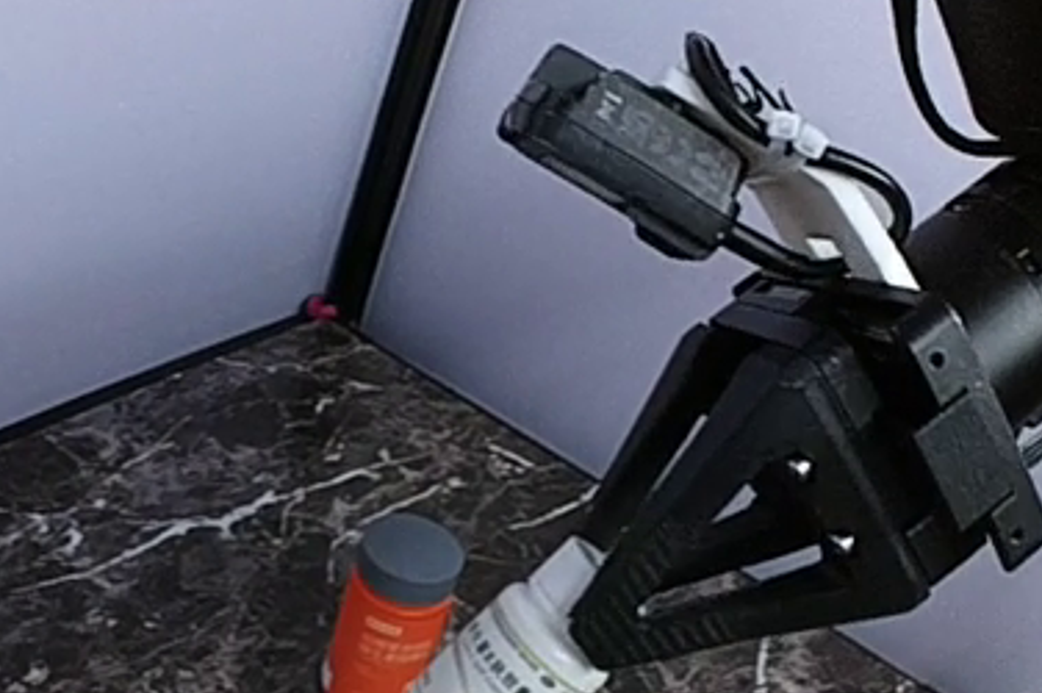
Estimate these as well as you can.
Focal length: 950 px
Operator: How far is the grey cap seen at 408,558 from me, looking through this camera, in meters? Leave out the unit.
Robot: 0.453
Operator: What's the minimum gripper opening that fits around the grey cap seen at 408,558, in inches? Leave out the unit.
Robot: 1.9
